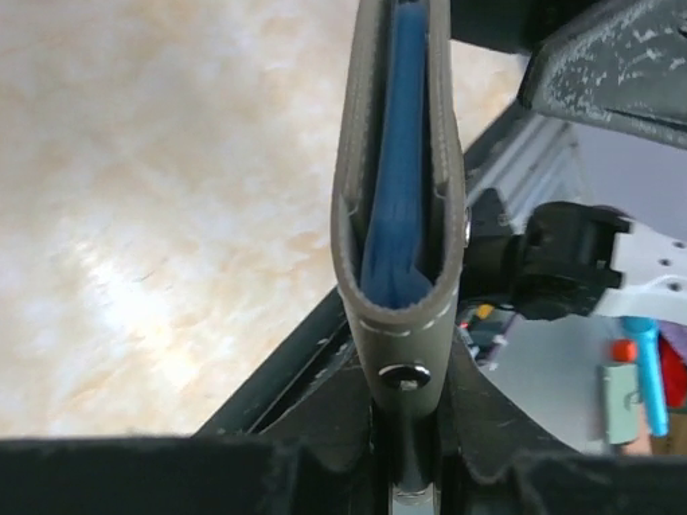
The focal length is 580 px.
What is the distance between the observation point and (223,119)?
1.224 ft

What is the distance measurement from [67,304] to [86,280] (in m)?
0.015

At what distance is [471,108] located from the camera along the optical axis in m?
0.567

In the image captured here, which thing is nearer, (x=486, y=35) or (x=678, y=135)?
(x=678, y=135)

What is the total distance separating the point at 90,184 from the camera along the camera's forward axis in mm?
317

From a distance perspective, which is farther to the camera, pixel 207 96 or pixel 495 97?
pixel 495 97

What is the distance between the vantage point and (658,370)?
2.709ft

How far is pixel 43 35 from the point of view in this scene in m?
0.303

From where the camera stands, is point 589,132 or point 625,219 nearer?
point 625,219

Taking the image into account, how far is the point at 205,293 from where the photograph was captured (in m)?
0.361

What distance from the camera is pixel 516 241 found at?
0.477 meters

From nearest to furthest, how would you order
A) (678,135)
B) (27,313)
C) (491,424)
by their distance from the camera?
(491,424), (678,135), (27,313)

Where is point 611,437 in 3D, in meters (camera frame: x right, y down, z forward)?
(0.368, 0.248, 0.757)

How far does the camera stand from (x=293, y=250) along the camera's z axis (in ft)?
1.345

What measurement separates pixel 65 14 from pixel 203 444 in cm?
32.8

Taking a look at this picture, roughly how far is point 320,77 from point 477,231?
21.4 cm

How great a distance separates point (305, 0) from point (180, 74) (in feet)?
0.403

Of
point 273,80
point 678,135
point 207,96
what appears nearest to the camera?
point 678,135

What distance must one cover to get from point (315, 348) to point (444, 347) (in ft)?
1.166

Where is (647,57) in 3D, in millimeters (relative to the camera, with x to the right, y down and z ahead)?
(61, -41, 111)

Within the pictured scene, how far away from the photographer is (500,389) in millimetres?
93

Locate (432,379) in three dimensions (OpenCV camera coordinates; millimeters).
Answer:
(12, 17, 79)

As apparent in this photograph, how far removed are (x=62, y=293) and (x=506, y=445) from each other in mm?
284
